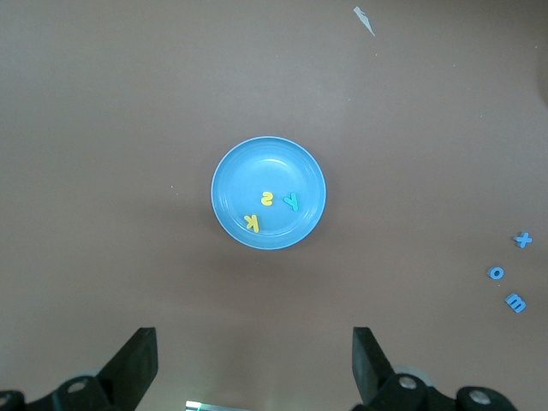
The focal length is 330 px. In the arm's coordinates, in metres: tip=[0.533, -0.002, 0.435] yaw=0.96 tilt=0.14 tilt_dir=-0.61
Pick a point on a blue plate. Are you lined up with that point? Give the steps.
Blue plate: at (269, 183)
Going straight down, the gripper lands at: (270, 189)
Gap right in the picture ≈ -0.002 m
Gap up in the picture ≈ 0.010 m
Picture right, in the arm's axes = (cos(yaw), sin(yaw)) = (cos(0.96), sin(0.96)) = (0.574, 0.819)
Picture up, in the arm's axes = (-sin(yaw), cos(yaw)) = (-0.819, 0.574)
Move = gap right · picture right + gap up · picture up = -0.002 · (0.574, 0.819) + 0.010 · (-0.819, 0.574) = (-0.009, 0.004) m
Target = tip + move = (0.533, -0.002) + (-0.009, 0.004) = (0.524, 0.002) m
Distance to move = √((-0.009)² + 0.004²) = 0.010 m
Lined up (within 0.02 m)? 0.010 < 0.02, so yes
